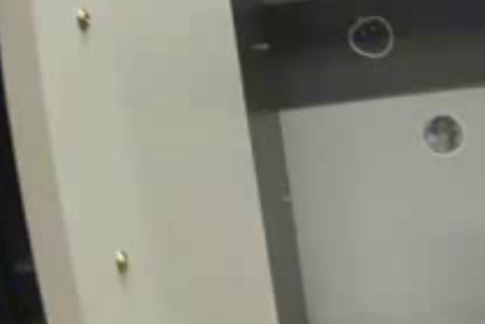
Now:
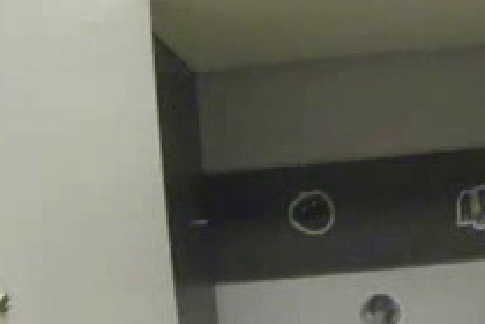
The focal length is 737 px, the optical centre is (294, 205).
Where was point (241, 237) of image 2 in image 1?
[303, 62]
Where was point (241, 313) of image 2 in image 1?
[306, 137]
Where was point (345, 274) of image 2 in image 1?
[407, 96]
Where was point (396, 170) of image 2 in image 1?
out of view
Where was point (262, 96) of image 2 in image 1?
out of view
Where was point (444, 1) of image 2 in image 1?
out of view
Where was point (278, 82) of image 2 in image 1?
out of view
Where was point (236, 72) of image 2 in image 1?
out of view
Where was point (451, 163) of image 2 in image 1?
out of view
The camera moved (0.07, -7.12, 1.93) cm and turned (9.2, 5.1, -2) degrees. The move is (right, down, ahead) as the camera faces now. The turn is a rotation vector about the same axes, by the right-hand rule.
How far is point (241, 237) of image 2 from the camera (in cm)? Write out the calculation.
Same point in image 1: (303, 62)
Lens distortion: too large to triangulate
Depth ≈ 69.0 cm
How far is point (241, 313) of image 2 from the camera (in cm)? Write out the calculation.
Same point in image 1: (306, 137)
Lens distortion: too large to triangulate
Depth ≈ 68.7 cm
